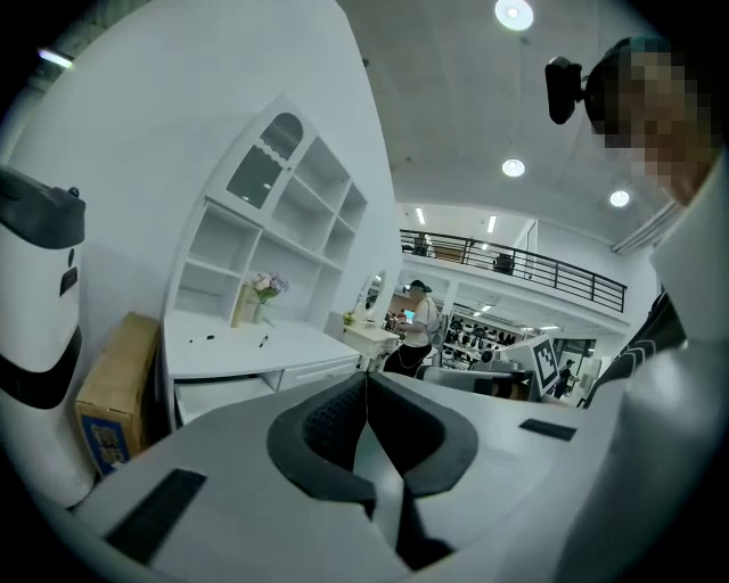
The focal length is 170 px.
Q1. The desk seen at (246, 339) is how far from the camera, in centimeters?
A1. 68.5 centimeters

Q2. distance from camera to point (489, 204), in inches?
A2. 163.5 inches

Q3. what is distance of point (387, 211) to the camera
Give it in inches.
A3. 91.0 inches

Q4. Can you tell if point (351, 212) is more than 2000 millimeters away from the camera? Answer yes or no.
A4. No

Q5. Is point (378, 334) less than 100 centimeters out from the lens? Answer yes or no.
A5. No

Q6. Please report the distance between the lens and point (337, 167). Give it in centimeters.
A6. 108.4 centimeters

